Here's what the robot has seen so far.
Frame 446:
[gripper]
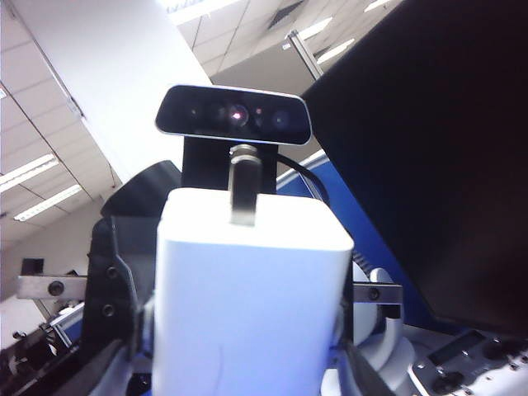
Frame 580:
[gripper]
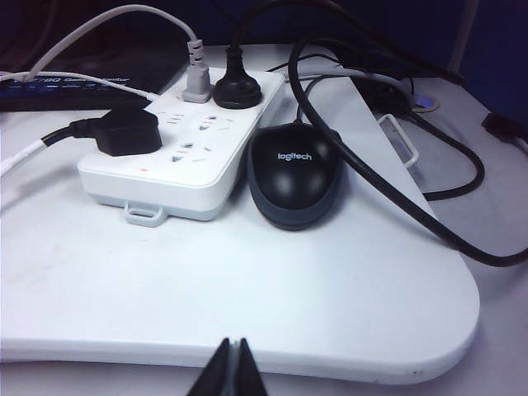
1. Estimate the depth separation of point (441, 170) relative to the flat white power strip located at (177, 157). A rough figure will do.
0.16 m
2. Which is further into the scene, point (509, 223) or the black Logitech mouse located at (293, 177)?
Point (509, 223)
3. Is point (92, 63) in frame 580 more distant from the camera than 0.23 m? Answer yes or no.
Yes
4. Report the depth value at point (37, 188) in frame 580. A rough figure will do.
0.26 m
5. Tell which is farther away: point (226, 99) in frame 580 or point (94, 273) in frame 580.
Point (226, 99) in frame 580
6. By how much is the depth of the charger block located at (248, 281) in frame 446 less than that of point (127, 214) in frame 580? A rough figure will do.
0.15 m
